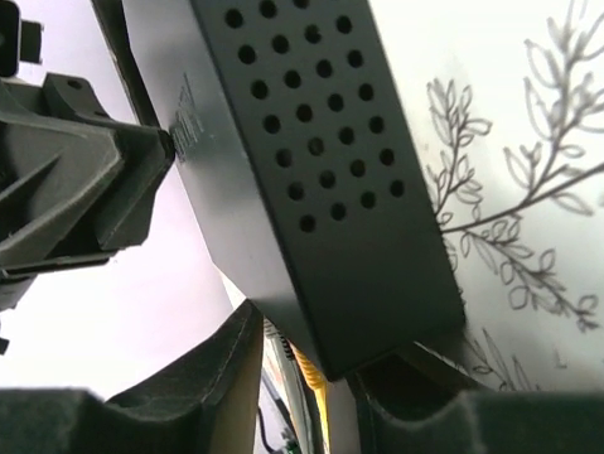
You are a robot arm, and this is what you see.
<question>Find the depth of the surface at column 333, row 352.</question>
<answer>approximately 77mm</answer>
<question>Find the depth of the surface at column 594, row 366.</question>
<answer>approximately 56mm</answer>
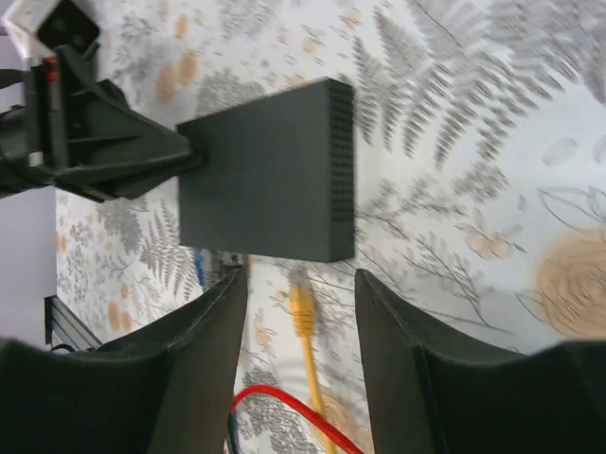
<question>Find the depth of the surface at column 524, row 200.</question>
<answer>approximately 158mm</answer>
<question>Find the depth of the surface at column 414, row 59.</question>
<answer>approximately 187mm</answer>
